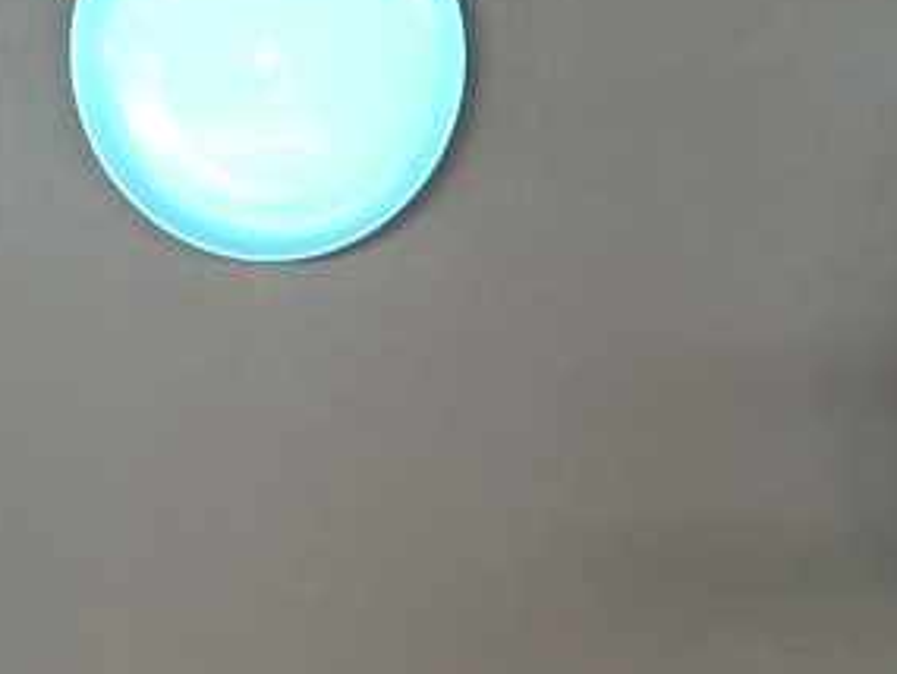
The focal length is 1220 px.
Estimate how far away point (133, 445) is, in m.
0.621
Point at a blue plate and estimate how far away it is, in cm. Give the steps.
Location: (265, 39)
Opposite edges: (70, 53), (464, 53)
Apparent size = 464 - 70 = 394 px
Physical size ≈ 18.4 cm
Distance = focal length · physical size / apparent size = 1220 · 18.4 / 394 = 57.0 cm
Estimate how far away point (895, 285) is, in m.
0.592
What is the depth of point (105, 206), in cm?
59.9
